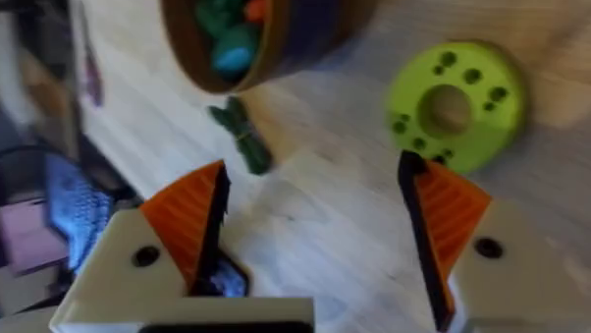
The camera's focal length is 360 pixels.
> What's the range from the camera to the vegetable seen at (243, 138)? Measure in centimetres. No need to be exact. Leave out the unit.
43
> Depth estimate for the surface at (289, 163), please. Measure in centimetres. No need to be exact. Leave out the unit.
40
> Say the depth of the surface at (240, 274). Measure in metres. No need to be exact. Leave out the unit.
0.52
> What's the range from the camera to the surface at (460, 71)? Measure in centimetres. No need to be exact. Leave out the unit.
23
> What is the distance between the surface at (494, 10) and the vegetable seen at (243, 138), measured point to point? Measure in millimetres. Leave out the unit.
281
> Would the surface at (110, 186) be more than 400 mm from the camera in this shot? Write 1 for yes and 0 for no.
1
